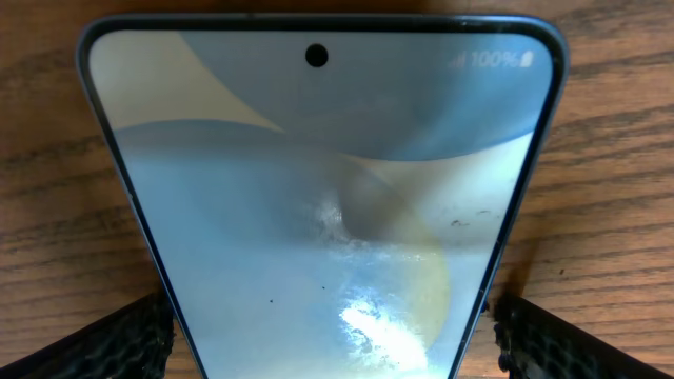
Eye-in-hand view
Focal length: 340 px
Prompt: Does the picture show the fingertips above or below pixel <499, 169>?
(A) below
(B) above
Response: (A)

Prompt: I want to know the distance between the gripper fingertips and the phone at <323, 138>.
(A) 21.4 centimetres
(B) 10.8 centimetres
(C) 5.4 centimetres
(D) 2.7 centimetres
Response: (C)

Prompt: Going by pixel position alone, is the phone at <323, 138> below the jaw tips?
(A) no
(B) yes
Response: (A)

